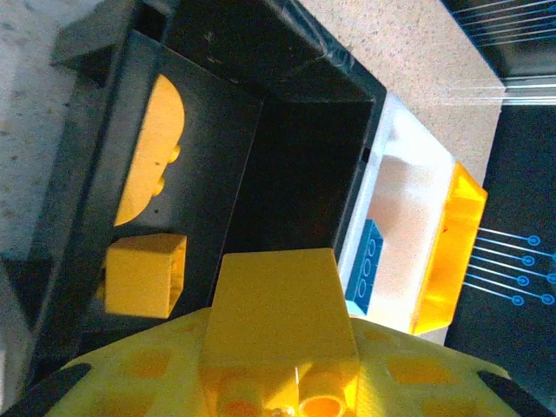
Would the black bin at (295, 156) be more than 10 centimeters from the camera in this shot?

yes

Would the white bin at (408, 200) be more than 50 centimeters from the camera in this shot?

no

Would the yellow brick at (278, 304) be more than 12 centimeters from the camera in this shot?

no

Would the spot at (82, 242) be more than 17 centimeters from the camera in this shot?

no

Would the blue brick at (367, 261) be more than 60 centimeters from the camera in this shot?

no

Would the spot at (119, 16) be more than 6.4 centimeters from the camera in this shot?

yes

